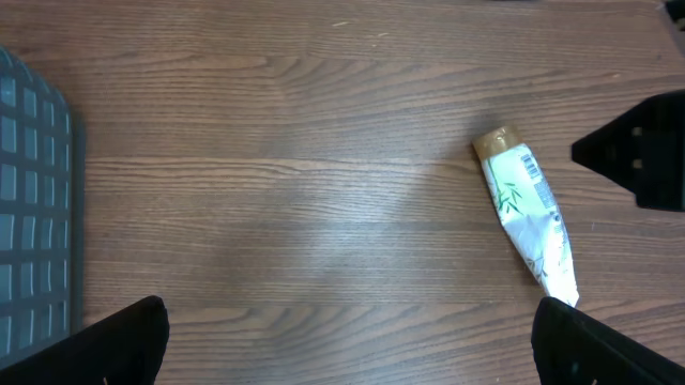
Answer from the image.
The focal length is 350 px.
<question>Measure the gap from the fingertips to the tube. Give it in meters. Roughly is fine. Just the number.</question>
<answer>0.33</answer>
